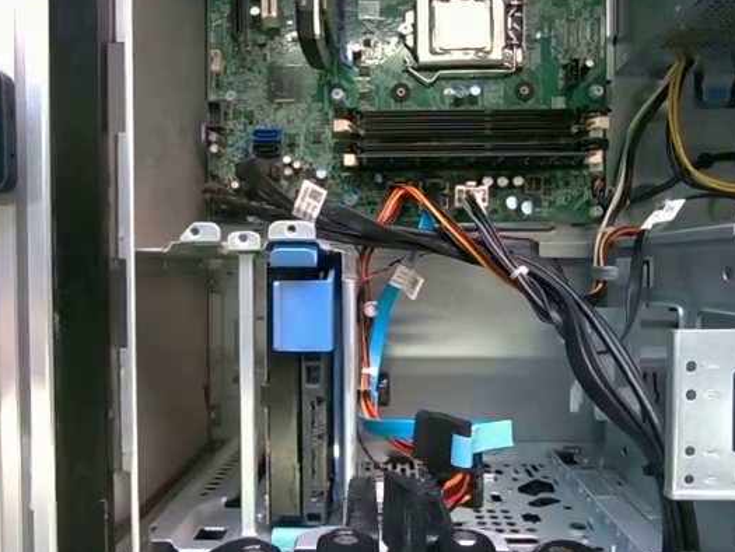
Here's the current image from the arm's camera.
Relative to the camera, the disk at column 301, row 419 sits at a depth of 21.1 cm.
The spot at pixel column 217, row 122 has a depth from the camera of 33.7 cm.
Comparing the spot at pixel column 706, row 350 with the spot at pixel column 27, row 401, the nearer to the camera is the spot at pixel column 706, row 350.
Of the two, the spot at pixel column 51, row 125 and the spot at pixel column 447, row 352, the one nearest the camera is the spot at pixel column 51, row 125.
